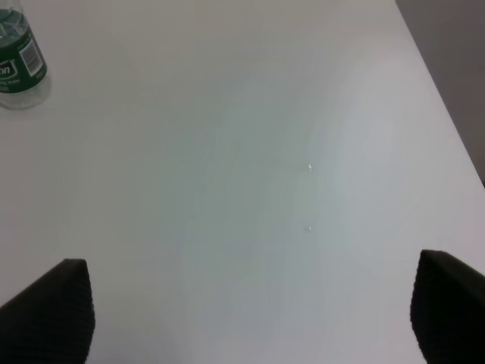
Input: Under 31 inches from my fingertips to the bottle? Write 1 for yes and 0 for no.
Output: 1
